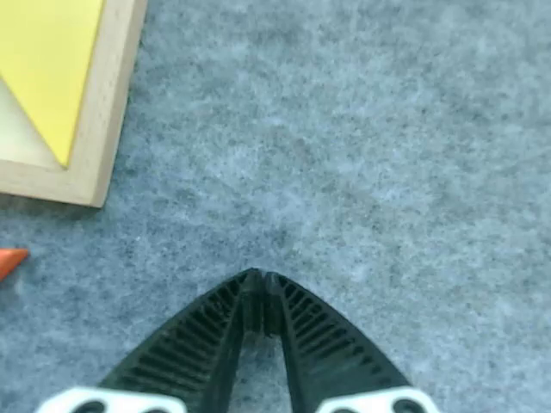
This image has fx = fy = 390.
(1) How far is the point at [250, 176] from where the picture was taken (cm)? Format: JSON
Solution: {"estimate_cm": 12.3}
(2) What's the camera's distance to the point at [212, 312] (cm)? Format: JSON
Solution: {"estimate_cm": 10.1}
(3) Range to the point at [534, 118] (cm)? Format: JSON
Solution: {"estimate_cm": 12.5}
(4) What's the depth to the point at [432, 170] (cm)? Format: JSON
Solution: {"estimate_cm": 12.3}
